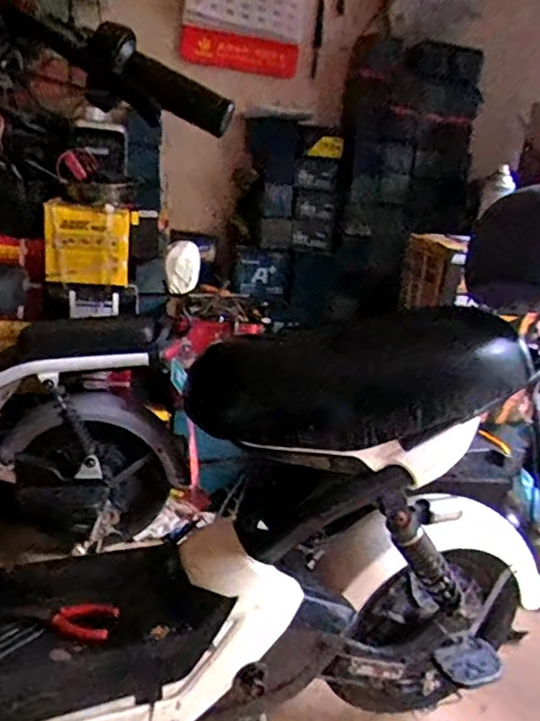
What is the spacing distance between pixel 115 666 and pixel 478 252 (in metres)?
0.81

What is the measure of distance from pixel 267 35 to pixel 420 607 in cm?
168.6

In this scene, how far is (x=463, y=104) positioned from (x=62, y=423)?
1.54m

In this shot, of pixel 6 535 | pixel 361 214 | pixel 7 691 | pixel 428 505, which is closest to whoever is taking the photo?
pixel 7 691

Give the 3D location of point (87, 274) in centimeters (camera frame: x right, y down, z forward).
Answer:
(-44.7, -20.9, 145.0)

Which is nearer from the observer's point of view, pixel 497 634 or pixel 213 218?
pixel 497 634

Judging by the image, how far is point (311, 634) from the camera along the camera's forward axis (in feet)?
2.92

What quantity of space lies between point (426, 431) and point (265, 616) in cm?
32.9

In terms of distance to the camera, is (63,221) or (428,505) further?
(63,221)

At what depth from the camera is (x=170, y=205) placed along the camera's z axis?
197.0cm

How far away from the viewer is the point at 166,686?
75.3 centimetres

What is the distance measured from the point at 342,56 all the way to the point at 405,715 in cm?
186.7

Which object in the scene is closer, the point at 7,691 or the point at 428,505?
the point at 7,691

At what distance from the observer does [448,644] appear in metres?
0.96

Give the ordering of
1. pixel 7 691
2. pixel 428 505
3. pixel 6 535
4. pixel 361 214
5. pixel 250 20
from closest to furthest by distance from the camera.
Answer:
1. pixel 7 691
2. pixel 428 505
3. pixel 6 535
4. pixel 250 20
5. pixel 361 214

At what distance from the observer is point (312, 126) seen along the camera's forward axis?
1953 mm

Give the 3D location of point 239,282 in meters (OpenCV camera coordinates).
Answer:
(-0.103, -0.260, 1.994)

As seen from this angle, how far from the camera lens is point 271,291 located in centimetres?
200.3

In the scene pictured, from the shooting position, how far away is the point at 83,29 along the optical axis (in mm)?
1556

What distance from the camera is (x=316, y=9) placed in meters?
1.81

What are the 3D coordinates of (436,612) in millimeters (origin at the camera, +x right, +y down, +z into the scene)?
(275, 417, 979)

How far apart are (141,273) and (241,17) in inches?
33.82

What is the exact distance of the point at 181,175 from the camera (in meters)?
1.91
